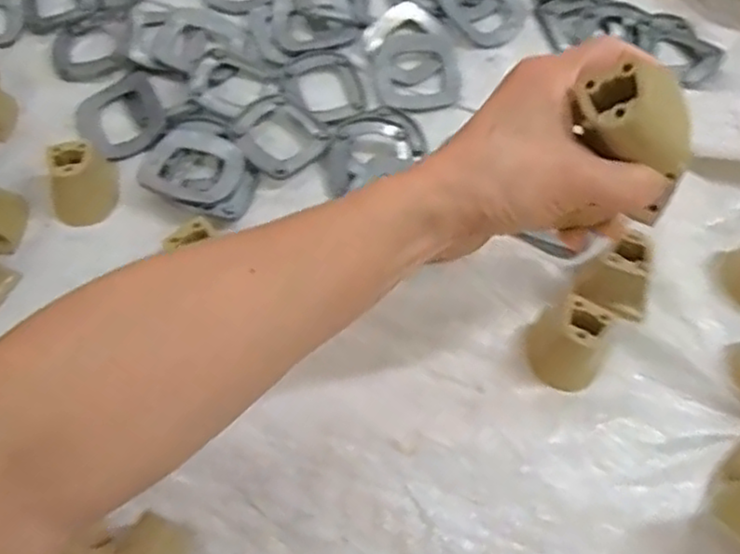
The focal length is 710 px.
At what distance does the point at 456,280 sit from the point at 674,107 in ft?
0.582

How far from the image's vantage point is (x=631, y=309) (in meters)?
0.431

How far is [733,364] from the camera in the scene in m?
0.425

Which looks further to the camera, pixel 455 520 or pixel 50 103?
pixel 50 103

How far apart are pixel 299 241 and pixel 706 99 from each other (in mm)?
350

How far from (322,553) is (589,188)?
0.224 meters

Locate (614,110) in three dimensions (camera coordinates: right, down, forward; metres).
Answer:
(0.100, -0.068, 0.291)

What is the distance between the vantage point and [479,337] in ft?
1.409

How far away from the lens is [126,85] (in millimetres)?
493

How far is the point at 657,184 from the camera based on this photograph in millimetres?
307

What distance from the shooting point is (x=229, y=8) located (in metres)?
0.532

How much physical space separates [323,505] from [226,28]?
348 mm

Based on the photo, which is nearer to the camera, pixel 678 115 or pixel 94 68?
pixel 678 115

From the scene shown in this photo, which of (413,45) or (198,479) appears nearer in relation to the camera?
(198,479)

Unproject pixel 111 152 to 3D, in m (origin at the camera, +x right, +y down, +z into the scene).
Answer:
(-0.173, -0.084, 0.467)

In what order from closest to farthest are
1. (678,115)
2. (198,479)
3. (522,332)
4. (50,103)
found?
(678,115) → (198,479) → (522,332) → (50,103)

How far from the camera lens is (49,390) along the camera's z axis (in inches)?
8.92

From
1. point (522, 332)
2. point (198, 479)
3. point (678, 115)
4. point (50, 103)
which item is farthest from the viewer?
point (50, 103)

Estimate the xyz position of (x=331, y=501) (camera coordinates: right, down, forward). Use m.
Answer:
(-0.021, 0.117, 0.378)

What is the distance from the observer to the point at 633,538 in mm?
376

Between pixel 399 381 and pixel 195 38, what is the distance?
0.295 m

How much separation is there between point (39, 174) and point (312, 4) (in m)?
0.237

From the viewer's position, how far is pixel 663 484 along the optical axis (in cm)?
38.9
